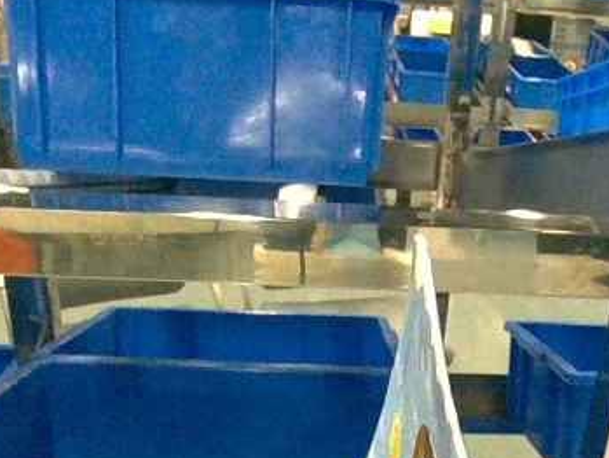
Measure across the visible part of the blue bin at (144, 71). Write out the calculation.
Real size ~ 31.9 cm
Edges: (13, 64), (384, 84)
Size in the image = sqrt((384 - 13)**2 + (84 - 64)**2) = 372 px
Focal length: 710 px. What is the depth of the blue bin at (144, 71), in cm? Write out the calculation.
Depth = focal length * real size / size in the image = 710 * 31.9 / 372 = 60.9 cm
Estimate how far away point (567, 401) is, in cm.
94.1
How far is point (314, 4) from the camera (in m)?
0.60
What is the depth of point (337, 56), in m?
0.62
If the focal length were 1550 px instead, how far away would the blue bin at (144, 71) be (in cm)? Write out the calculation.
Depth = focal length * real size / size in the image = 1550 * 31.9 / 372 = 132.9 cm
